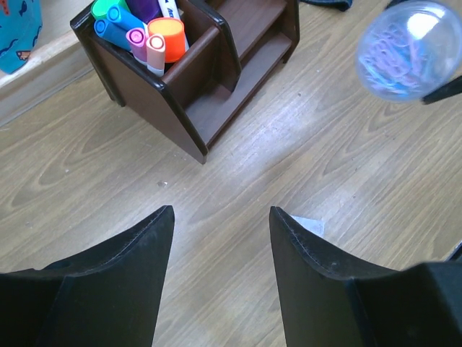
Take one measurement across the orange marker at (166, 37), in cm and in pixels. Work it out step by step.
Physical span ≈ 3.3 cm
Edge pixels: (165, 17), (168, 62)
Span in pixels = √((168 − 165)² + (62 − 17)²) = 45 px
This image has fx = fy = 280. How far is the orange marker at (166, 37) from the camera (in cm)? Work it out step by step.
Depth = focal length × physical span / span in pixels = 280 × 3.3 / 45 = 20.5 cm
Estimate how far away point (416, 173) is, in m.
0.374
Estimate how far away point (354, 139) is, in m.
0.372
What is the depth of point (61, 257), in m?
0.308
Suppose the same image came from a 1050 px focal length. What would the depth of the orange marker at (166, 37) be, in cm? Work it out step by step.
Depth = focal length × physical span / span in pixels = 1050 × 3.3 / 45 = 77.0 cm
